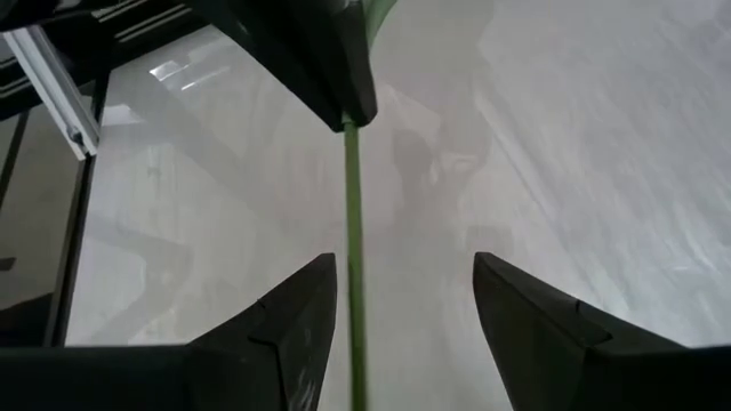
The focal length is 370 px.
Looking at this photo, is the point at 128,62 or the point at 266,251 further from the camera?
the point at 128,62

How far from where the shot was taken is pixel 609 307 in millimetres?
157

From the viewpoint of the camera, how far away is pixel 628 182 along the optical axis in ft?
0.583

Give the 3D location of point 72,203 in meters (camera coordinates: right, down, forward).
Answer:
(-0.232, -0.003, 0.284)

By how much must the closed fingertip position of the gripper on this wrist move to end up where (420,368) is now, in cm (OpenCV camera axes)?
(1.2, 5.4, 5.7)

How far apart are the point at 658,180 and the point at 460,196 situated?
0.093 m

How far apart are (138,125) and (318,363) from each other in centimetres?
30.9

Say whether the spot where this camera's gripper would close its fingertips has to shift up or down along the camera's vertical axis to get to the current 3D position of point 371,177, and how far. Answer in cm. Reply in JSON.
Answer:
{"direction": "up", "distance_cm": 3.6}

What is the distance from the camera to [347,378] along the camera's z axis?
0.566ft

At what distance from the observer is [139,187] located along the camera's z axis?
272 millimetres

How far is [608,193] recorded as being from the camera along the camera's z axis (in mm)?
178

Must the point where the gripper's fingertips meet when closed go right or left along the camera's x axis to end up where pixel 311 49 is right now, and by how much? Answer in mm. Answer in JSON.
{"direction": "left", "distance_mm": 27}

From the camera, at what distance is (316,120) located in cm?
25.2

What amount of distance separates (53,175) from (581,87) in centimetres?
40.5

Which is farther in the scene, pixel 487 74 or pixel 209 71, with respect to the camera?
pixel 209 71

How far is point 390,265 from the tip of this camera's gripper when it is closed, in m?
0.083

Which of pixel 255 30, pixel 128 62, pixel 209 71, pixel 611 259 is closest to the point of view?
pixel 255 30

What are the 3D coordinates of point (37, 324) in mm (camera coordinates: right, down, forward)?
(-217, 76, 237)

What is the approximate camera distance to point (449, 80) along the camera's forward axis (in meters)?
0.237

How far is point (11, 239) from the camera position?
0.935ft

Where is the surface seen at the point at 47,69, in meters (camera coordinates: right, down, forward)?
(-0.258, -0.111, 0.291)

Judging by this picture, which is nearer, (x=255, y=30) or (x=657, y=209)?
(x=255, y=30)

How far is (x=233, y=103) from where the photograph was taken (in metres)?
0.285

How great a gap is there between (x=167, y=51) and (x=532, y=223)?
0.357 m

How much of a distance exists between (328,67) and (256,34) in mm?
22

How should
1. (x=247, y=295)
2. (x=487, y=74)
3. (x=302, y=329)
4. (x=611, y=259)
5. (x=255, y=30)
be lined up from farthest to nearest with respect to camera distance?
(x=487, y=74) → (x=247, y=295) → (x=611, y=259) → (x=255, y=30) → (x=302, y=329)

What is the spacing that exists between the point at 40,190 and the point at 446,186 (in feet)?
1.093
